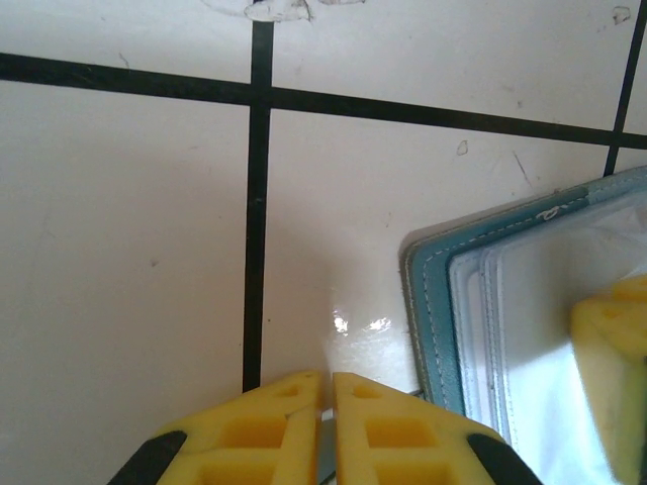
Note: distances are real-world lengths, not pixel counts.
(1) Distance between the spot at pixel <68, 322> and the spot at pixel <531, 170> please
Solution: about 4.3 inches
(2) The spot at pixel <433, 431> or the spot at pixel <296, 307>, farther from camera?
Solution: the spot at pixel <296, 307>
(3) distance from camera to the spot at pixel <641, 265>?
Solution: about 4.7 inches
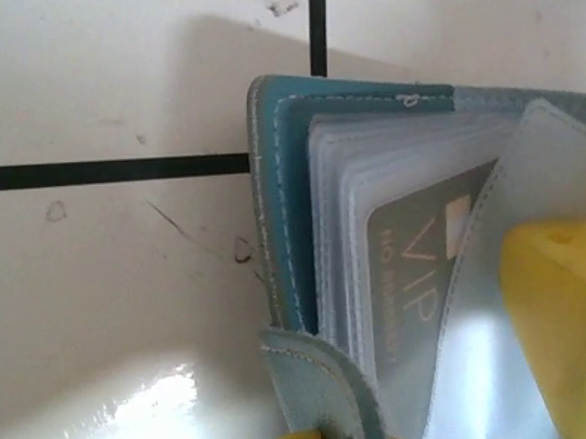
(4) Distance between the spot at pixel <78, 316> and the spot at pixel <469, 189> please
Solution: about 2.9 inches
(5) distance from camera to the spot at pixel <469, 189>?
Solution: about 4.1 inches
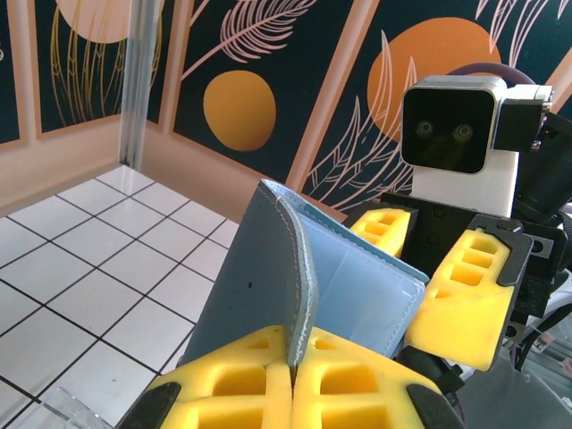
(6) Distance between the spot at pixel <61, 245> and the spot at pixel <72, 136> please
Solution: about 10.1 inches
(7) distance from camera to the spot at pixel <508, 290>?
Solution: about 4.8 inches
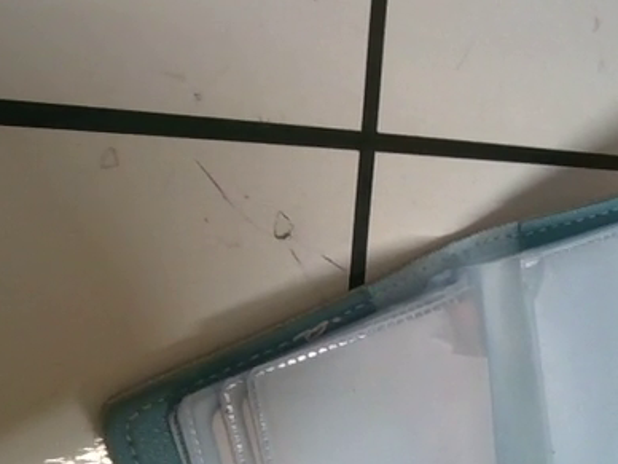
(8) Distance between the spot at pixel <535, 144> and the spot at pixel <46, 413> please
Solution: about 4.8 inches
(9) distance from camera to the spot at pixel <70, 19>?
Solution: about 3.9 inches
